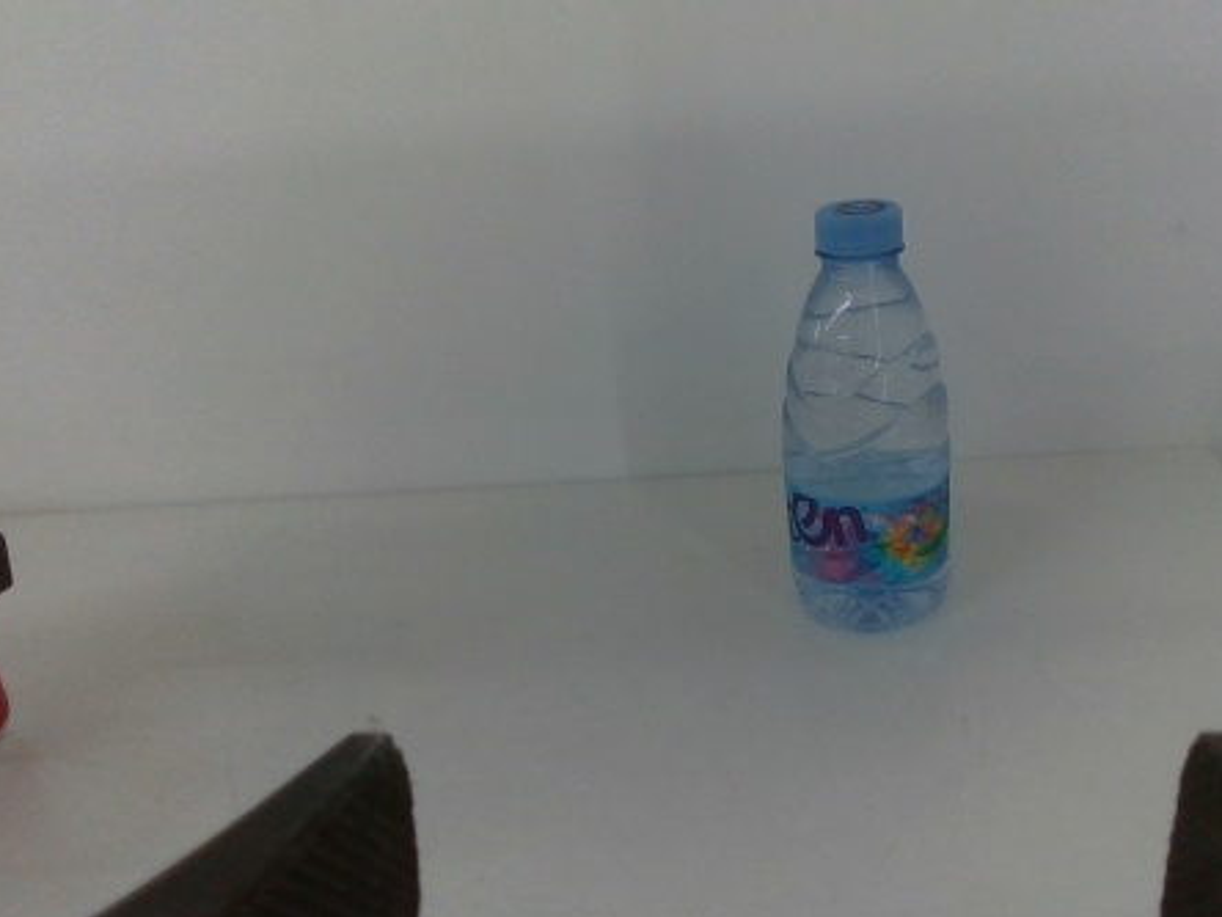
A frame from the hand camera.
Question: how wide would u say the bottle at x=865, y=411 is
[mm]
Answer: Roughly 61 mm.

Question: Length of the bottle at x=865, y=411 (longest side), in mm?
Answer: Roughly 165 mm.

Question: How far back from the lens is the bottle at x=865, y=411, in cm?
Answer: Roughly 46.3 cm.

